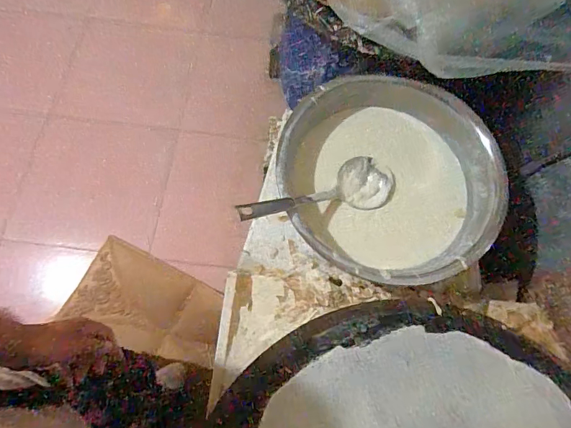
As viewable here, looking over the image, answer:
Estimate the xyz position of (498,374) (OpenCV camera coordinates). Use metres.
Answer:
(0.237, 0.177, 0.460)

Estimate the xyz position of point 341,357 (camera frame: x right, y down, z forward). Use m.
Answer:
(0.063, 0.158, 0.457)

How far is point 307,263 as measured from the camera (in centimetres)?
74.3

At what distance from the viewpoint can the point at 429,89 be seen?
27.60 inches

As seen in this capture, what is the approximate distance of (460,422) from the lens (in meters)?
0.444

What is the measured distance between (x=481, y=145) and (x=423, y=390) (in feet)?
1.502

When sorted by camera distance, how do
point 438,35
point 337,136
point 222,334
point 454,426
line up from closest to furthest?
1. point 454,426
2. point 438,35
3. point 222,334
4. point 337,136

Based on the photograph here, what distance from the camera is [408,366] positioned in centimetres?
45.8

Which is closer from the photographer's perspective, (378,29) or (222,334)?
(378,29)

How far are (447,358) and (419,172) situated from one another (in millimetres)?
410

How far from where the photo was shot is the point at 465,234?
75.4 centimetres

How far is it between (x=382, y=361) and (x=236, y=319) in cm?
33.1

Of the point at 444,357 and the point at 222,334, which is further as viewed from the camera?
the point at 222,334

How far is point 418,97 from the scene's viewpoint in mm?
715

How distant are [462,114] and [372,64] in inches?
7.51

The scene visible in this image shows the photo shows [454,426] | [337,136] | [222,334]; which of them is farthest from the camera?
[337,136]

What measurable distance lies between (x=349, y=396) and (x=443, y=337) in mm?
126

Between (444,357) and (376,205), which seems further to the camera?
(376,205)

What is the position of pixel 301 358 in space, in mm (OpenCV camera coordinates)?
(18, 160, 458)

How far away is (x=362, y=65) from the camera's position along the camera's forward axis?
70.1 cm

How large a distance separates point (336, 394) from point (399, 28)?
561mm

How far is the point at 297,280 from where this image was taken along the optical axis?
74.0 cm

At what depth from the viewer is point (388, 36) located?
648 millimetres
